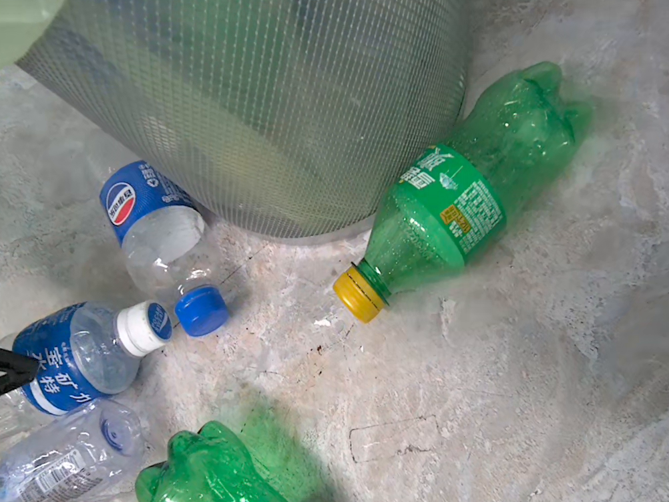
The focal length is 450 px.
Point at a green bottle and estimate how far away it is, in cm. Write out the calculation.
Pixel: (505, 153)
Endpoints: (349, 309), (559, 95)
Apparent size = √((559 − 349)² + (309 − 95)²) = 300 px
Actual size ≈ 15.9 cm
Distance = focal length × actual size / apparent size = 450 × 15.9 / 300 = 23.9 cm
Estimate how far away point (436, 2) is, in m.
0.20
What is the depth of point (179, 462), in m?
0.24
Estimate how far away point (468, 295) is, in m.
0.28
